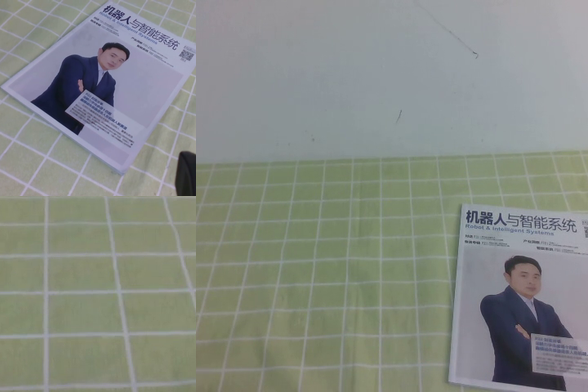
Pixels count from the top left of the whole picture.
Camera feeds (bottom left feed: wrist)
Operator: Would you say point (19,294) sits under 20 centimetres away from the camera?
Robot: no
